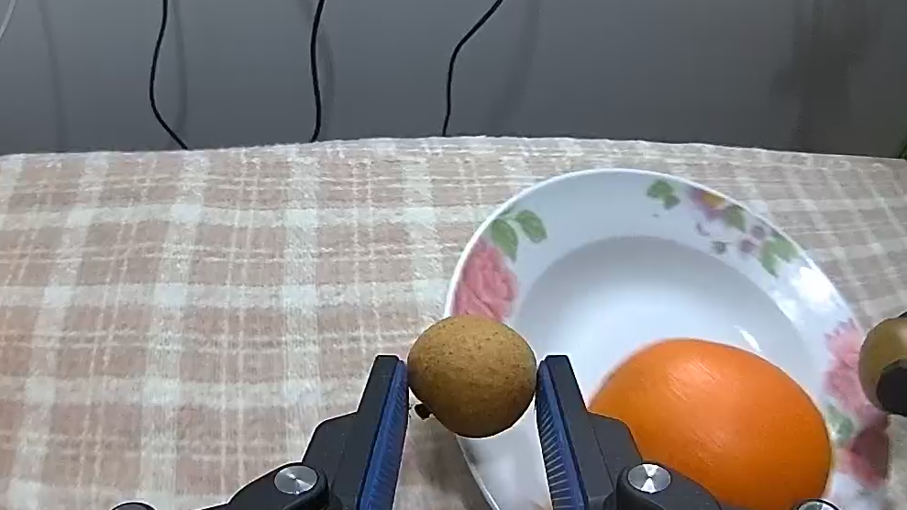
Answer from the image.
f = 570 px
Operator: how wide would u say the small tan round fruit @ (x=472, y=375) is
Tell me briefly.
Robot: The small tan round fruit @ (x=472, y=375): about 2.8 centimeters.
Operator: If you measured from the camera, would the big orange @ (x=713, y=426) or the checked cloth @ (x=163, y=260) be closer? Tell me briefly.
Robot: The big orange, by the look of it.
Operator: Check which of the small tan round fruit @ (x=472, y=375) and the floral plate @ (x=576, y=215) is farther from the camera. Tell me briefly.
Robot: The floral plate is further away.
